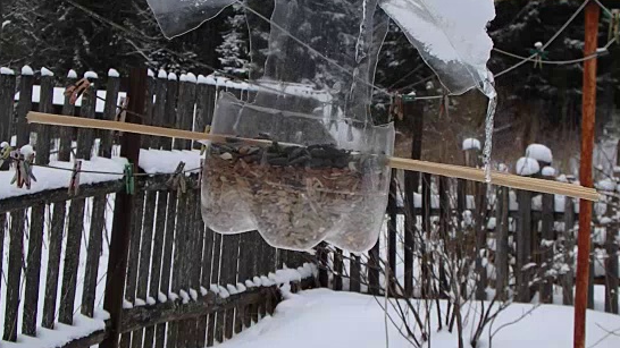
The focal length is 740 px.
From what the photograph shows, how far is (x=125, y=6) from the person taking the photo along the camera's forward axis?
12351 mm

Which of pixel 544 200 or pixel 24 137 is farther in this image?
pixel 544 200

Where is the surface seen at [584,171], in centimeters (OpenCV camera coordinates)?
(115, -1, 309)

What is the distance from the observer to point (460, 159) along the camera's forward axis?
5.58m

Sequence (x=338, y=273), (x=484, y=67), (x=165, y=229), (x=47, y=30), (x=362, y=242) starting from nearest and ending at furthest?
(x=484, y=67)
(x=362, y=242)
(x=165, y=229)
(x=338, y=273)
(x=47, y=30)

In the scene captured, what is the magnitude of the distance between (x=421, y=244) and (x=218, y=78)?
1.61 meters

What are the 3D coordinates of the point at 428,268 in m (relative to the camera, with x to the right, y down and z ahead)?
(0.64, 0.51, 3.98)

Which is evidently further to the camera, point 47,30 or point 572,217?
point 47,30

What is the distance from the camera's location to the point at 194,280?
427 centimetres

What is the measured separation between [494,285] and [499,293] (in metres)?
0.50

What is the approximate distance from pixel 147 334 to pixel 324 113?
101 inches

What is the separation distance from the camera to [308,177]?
1644mm

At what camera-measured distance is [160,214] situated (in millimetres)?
3981

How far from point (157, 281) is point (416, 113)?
2602 mm

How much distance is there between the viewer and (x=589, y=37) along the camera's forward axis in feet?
10.1

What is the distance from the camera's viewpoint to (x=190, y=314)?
13.8ft

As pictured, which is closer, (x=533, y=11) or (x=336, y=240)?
(x=336, y=240)

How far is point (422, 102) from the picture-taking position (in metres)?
5.63

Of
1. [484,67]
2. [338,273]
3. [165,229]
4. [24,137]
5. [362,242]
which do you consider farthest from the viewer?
[338,273]

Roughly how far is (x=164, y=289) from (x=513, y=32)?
10.1 meters

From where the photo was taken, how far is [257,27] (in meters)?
2.10

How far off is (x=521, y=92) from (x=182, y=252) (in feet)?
34.0

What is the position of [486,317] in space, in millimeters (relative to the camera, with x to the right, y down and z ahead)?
(910, 744, 3789)
